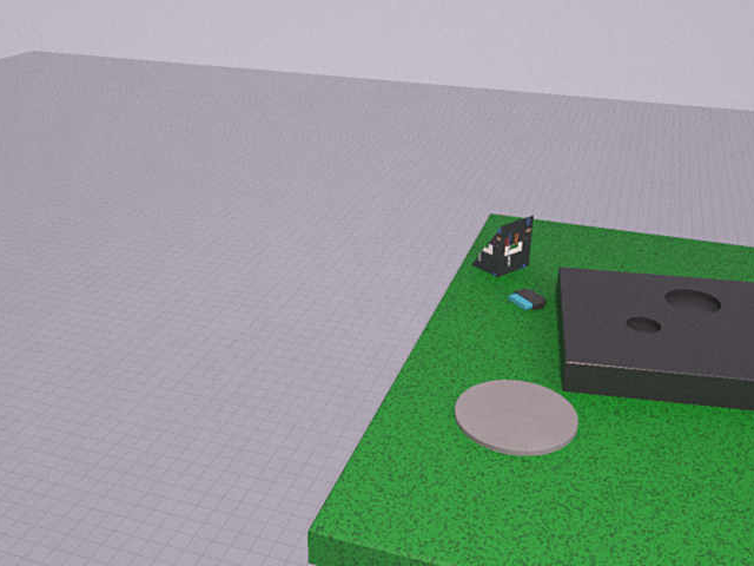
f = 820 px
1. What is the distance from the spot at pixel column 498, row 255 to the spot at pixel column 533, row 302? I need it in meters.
0.074
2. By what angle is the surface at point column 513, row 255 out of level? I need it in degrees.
90
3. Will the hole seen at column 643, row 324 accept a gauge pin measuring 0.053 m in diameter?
Nope
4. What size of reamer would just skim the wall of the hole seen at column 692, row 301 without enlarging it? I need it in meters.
0.047
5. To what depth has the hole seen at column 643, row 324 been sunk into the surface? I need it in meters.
0.006
